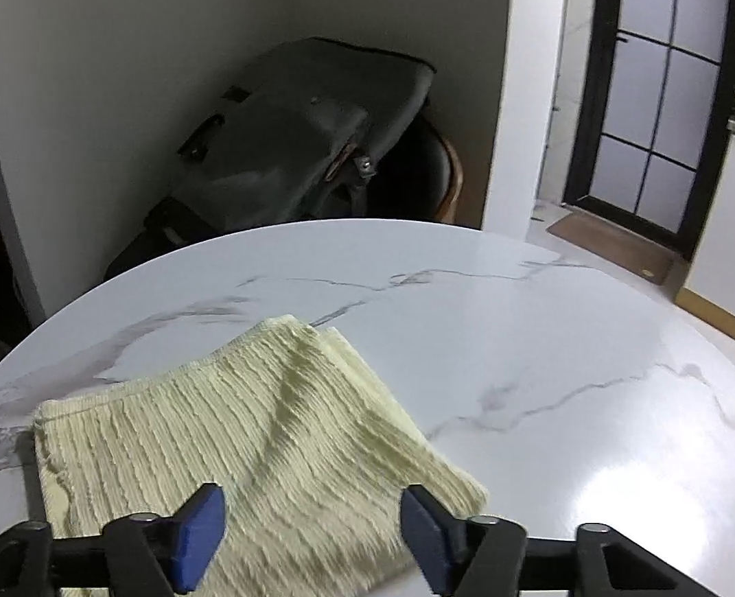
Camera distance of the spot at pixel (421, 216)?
Around 73.9 cm.
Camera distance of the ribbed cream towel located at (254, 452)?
Around 22.8 cm.
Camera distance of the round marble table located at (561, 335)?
Around 35.0 cm.
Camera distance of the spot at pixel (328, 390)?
Around 25.2 cm.
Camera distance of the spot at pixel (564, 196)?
Around 250.6 cm.
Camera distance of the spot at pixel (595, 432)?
Around 27.1 cm.
